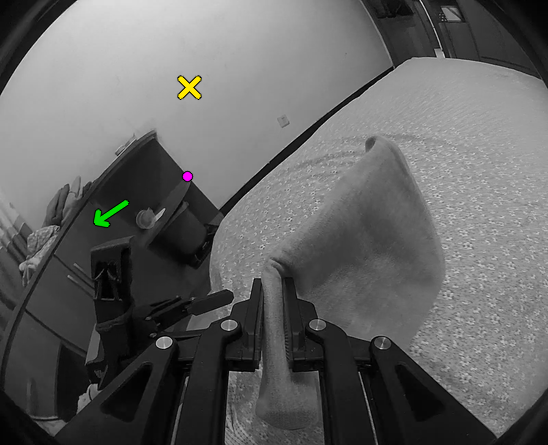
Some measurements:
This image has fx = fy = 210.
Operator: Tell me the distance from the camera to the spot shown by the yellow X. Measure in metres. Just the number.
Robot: 1.085
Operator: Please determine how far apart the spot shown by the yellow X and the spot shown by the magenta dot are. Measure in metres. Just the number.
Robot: 0.640
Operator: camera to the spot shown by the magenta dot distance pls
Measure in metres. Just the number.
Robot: 1.376
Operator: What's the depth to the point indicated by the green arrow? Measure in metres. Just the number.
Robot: 0.653
